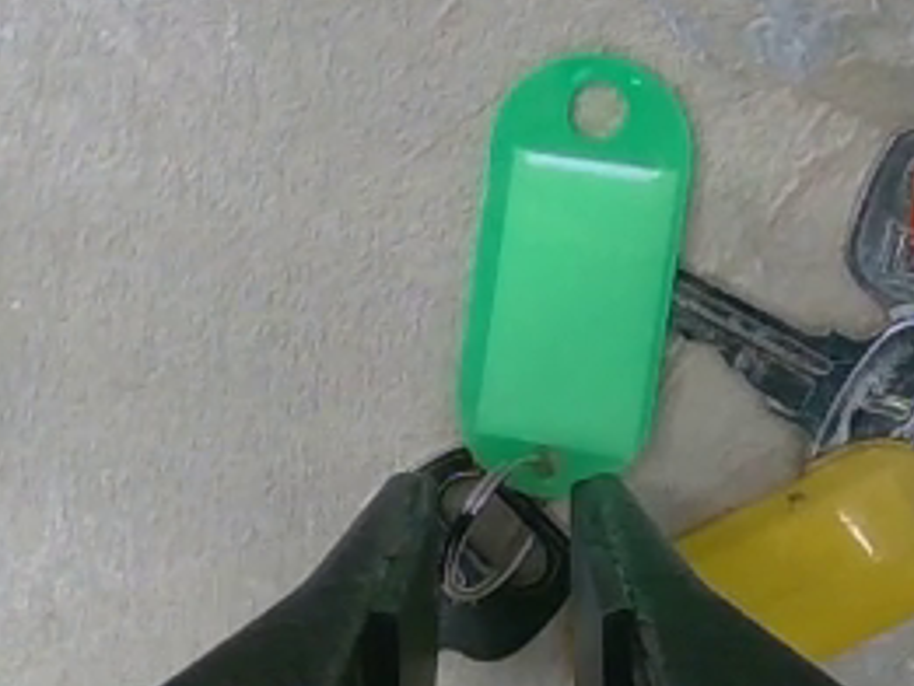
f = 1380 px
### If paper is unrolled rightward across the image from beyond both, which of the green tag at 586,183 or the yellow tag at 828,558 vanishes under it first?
The green tag

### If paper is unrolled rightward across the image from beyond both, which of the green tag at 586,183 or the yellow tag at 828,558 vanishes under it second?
The yellow tag

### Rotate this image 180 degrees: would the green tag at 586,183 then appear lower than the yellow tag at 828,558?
Yes

